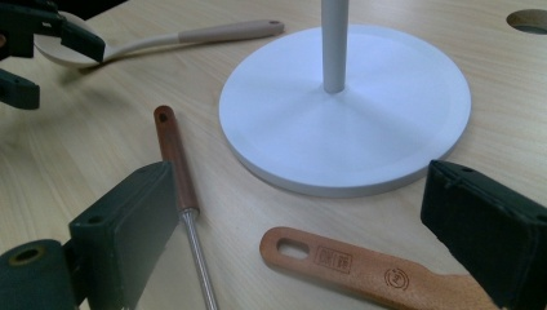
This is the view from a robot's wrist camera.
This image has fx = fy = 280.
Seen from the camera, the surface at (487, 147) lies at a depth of 19.2 centimeters.
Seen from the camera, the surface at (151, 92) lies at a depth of 30.0 centimeters.
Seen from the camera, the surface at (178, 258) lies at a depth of 17.9 centimeters.
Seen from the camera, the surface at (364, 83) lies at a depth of 23.9 centimeters.
